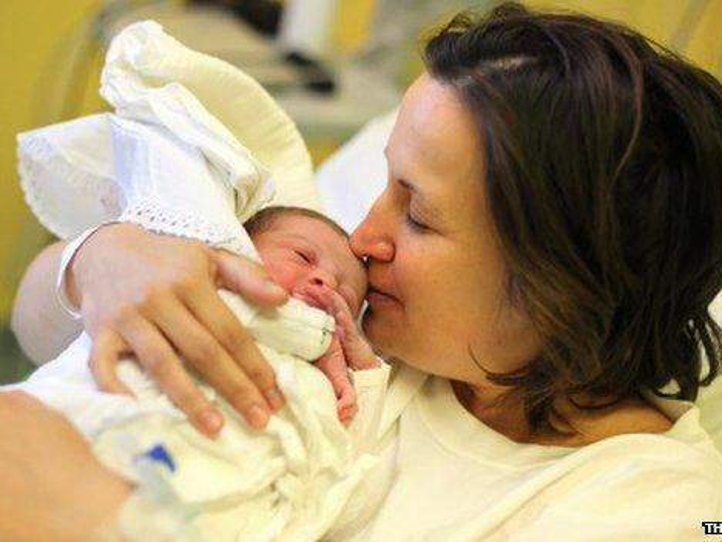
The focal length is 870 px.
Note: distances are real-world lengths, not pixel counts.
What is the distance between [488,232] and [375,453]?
294 mm

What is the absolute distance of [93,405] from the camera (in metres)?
0.75

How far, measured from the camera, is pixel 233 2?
238 centimetres

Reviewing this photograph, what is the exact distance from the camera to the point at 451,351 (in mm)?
963

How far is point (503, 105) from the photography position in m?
0.86

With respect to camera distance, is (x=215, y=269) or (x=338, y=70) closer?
(x=215, y=269)

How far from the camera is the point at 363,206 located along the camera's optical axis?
4.77 ft

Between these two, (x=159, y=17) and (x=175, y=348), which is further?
(x=159, y=17)

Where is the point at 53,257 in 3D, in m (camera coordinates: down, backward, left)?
(-0.02, -1.14, 0.41)

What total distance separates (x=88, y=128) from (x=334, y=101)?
98cm

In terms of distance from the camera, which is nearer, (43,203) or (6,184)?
(43,203)

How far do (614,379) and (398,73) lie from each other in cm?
151

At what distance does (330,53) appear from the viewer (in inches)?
86.1

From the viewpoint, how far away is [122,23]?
2.07 meters

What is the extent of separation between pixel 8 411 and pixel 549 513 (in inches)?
20.8

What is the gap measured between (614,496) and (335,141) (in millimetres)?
1294

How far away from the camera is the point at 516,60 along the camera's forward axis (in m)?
0.90

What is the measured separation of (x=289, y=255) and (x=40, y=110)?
145 cm

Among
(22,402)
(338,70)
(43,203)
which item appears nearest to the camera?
(22,402)

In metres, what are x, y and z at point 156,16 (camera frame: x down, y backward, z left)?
(-0.65, -2.19, 0.52)

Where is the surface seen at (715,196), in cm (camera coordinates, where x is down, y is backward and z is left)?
(-7, -89, -36)

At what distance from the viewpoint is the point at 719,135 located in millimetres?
894

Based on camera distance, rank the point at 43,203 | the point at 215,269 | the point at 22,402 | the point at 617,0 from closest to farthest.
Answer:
1. the point at 22,402
2. the point at 215,269
3. the point at 43,203
4. the point at 617,0
